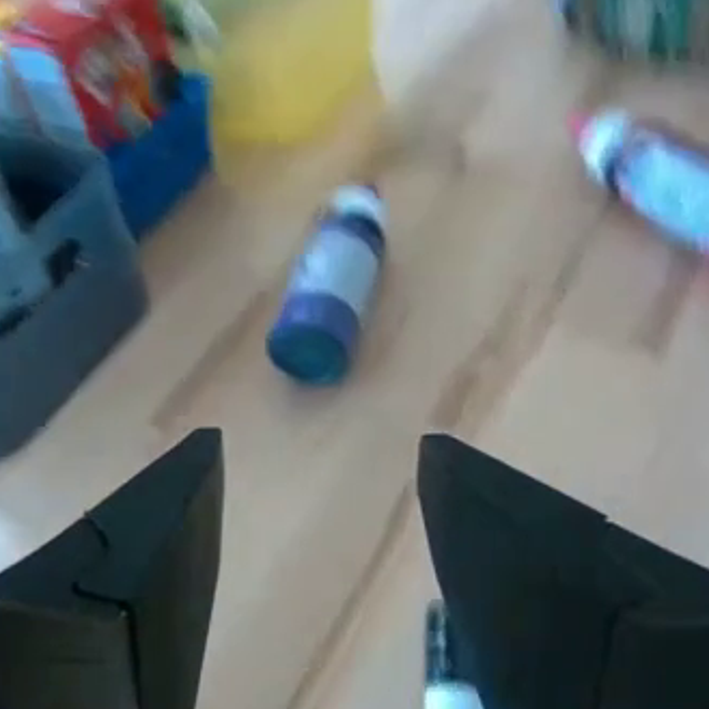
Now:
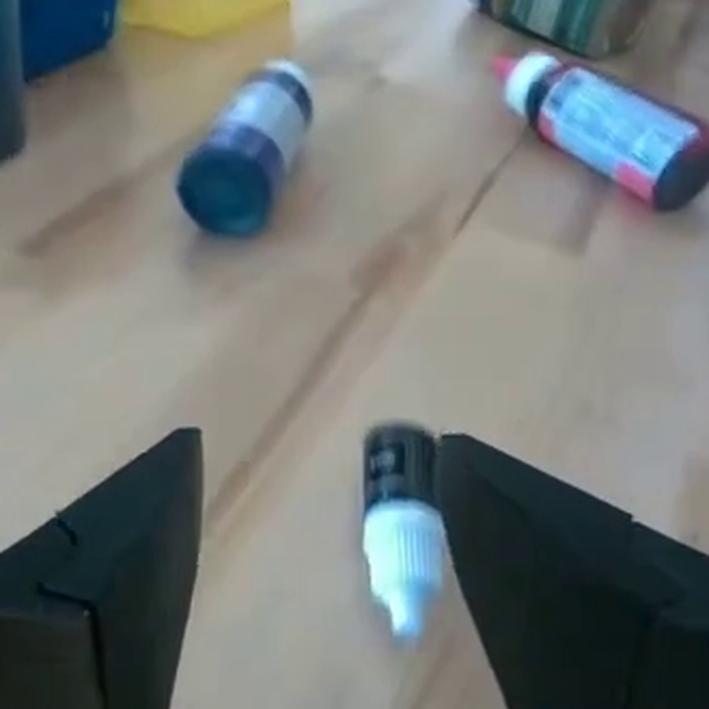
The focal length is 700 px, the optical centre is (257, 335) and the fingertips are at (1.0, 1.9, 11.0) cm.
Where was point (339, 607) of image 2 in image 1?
out of view
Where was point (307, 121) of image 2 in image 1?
[380, 256]
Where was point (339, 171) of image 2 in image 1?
[421, 288]
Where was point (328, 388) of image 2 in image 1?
[407, 543]
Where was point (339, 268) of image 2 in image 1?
[419, 410]
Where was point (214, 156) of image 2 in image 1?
[289, 331]
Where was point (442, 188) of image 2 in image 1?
[522, 284]
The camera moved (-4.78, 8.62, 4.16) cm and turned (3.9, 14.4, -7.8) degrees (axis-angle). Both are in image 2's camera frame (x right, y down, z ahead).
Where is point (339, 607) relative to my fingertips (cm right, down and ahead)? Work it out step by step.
Same point in image 1: out of view, so can't triangulate
Estimated depth ≈ 18.0 cm
Right of the camera = (x - centre x) × depth / focal length = (339 - 257) × 18.0 / 700 = 2.1 cm
Down from the camera = (y - centre y) × depth / focal length = (607 - 335) × 18.0 / 700 = 7.0 cm
Offset = (right, down, depth) - fingertips = (2.1, 7.0, 18.0) - (1.0, 1.9, 11.0) = (1.1, 5.1, 7.0) cm
If I closed now, would that point be between the fingertips? no
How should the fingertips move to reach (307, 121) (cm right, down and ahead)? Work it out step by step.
Same point in image 1: (380, 256)
Lens distortion: small
With the camera's turn undone = (380, 256) rotated by (-3.9, -14.4, 7.8) degrees = (209, 310)
Parallax in y = 310 - 121 = 189 px
Pixels from centre = 310 - 335 = -25 px
Depth = (focal length × move down - pixels from centre × move ahead) / parallax = (700 × 8.62 - (-25) × 4.16) / 189 = (6034 - (-104)) / 189 = 6138 / 189 = 32.5 cm
Right of the camera = (x - centre x) × depth / focal length = (307 - 257) × 32.5 / 700 = 2.3 cm
Down from the camera = (y - centre y) × depth / focal length = (121 - 335) × 32.5 / 700 = -9.9 cm
Offset = (right, down, depth) - fingertips = (2.3, -9.9, 32.5) - (1.0, 1.9, 11.0) = (1.3, -11.8, 21.5) cm
If I closed now, would that point be between the fingertips? no
